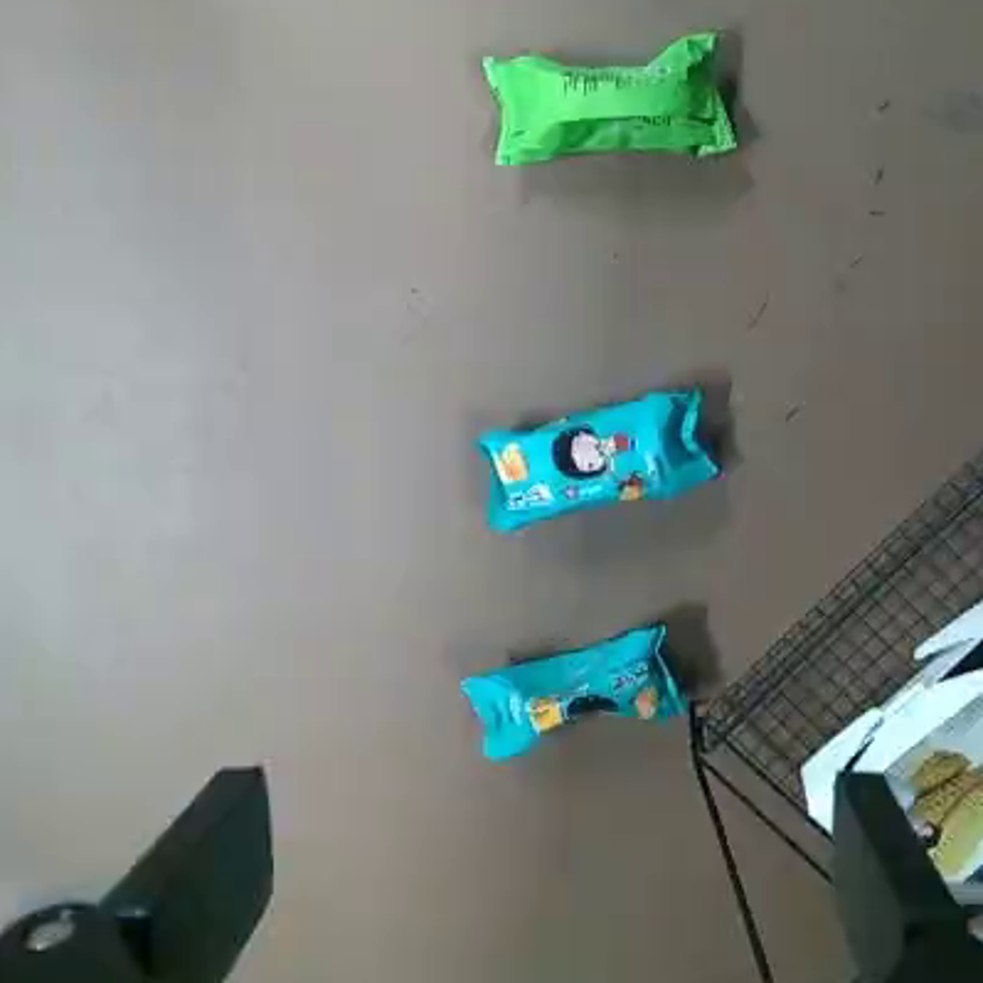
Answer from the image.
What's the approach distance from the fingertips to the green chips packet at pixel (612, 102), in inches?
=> 13.1
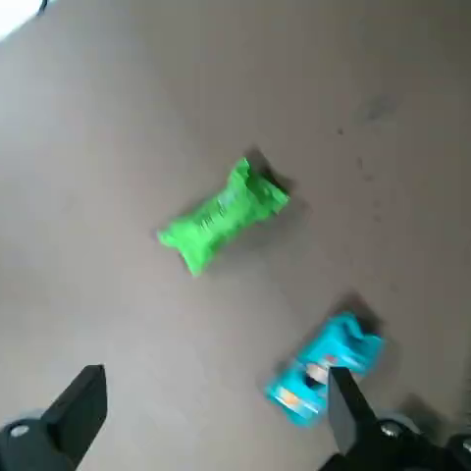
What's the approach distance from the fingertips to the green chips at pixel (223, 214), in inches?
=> 8.0
